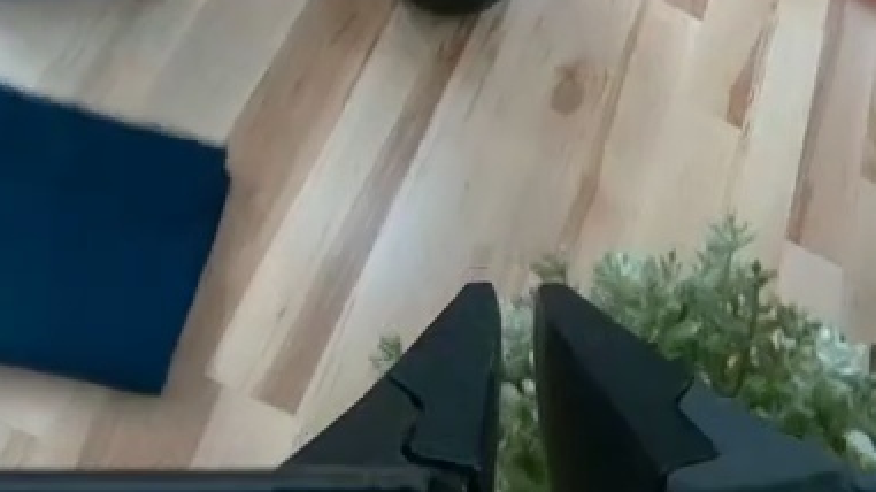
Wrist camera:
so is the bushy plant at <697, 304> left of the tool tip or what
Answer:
no
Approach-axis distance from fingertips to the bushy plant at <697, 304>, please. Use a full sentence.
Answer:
The remaining forward travel before the fingers are even with the bushy plant at <697, 304> is 98 millimetres.
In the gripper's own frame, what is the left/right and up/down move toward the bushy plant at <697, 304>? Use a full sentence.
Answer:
It's 59 millimetres right and 50 millimetres down in the gripper's frame.
